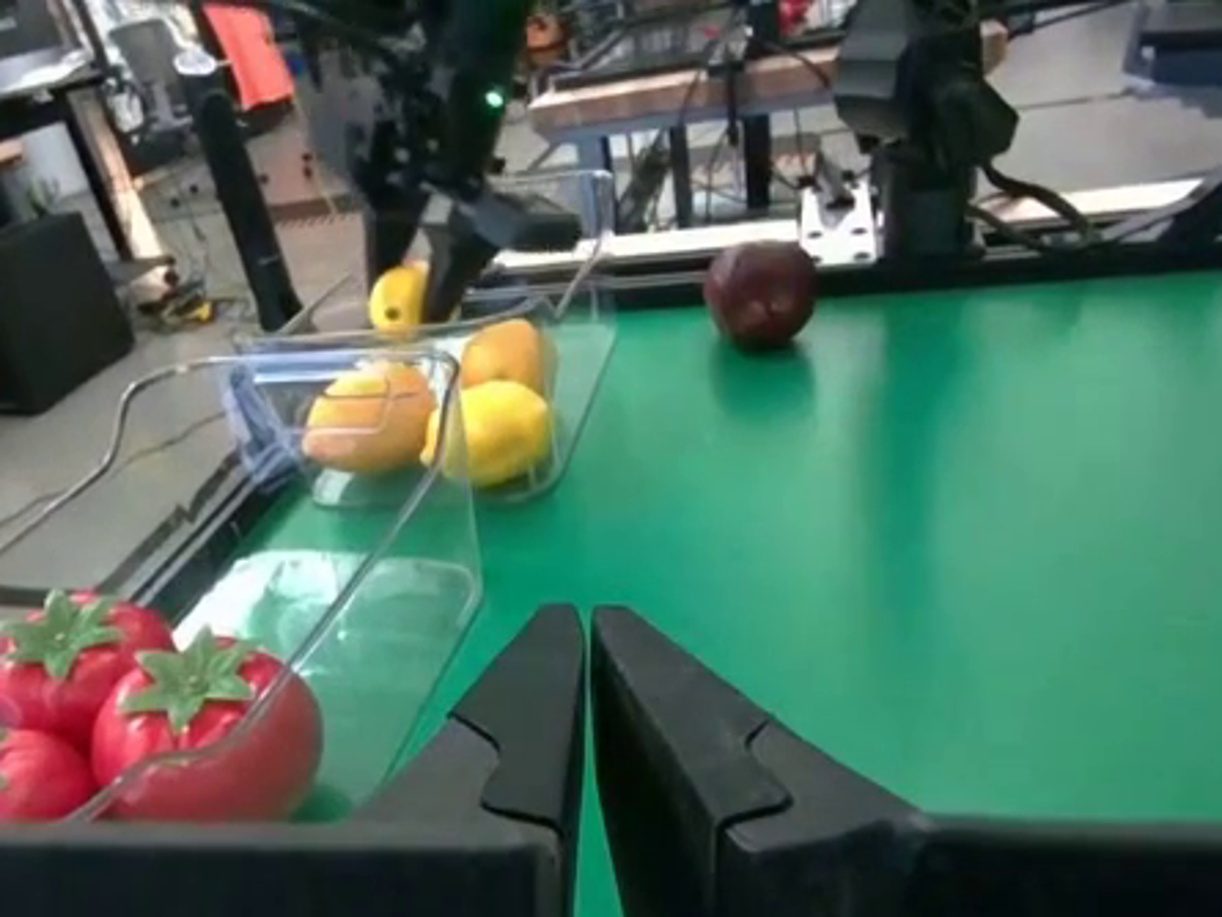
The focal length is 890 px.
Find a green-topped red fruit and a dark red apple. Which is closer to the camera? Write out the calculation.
Green-topped red fruit: pixel (215, 704), depth ≈ 27.6 cm
Dark red apple: pixel (759, 292), depth ≈ 52.6 cm
Comparison: 27.6 < 52.6
Closer to the camera: green-topped red fruit
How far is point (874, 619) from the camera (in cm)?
34.2
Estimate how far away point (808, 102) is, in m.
1.52
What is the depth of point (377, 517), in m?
0.48
